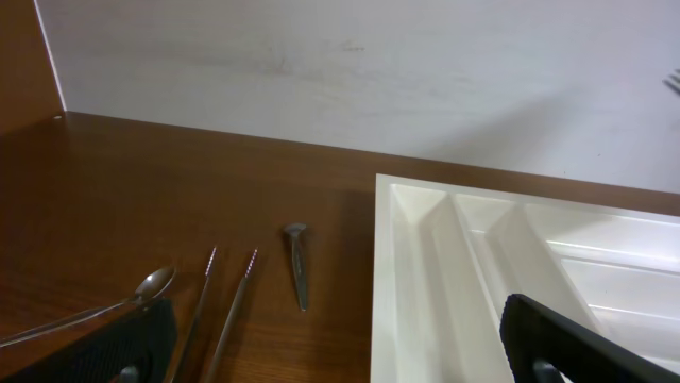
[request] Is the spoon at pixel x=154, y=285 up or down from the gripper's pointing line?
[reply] down
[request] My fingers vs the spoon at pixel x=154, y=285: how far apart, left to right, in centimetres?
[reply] left 16.5
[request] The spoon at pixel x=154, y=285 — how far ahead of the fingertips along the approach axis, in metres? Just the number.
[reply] 0.165
